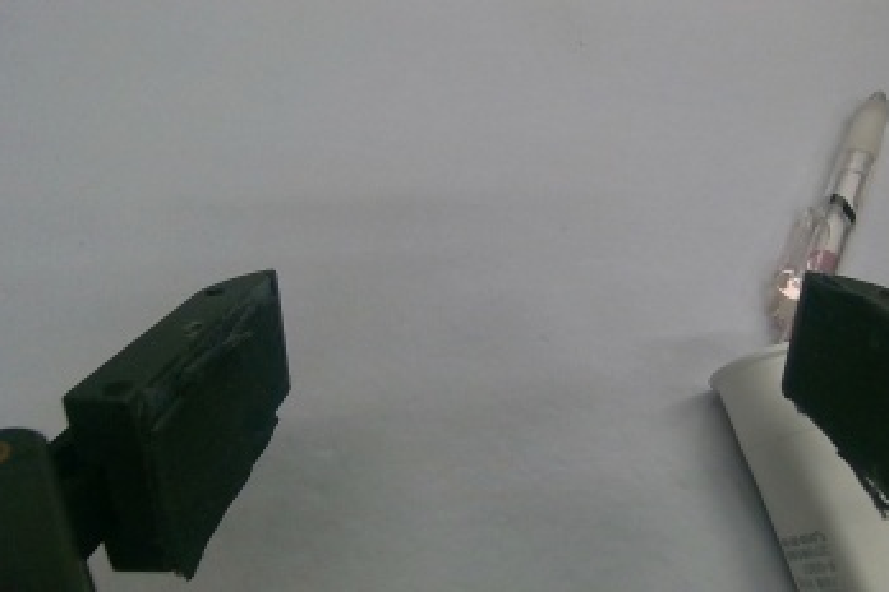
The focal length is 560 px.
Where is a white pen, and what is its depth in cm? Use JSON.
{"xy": [826, 225], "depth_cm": 16.9}
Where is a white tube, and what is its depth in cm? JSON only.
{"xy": [854, 552], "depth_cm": 10.2}
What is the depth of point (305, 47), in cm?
19.2
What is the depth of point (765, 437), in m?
0.117
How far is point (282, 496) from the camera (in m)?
0.110
